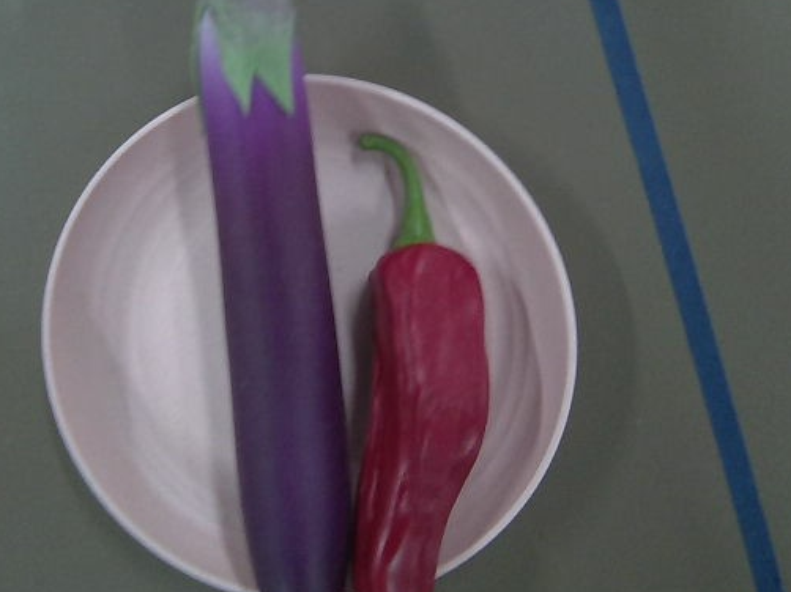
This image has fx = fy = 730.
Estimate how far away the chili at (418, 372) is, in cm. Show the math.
Actual span ≈ 4.2 cm
Endpoints: (373, 372), (487, 374)
Span in pixels = sqrt((487 - 373)^2 + (374 - 372)^2) = 114 px
Distance = focal length * actual span / span in pixels = 730 * 4.2 / 114 = 26.9 cm
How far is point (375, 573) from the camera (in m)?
0.26
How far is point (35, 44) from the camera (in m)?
0.31
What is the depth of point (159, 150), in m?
0.29
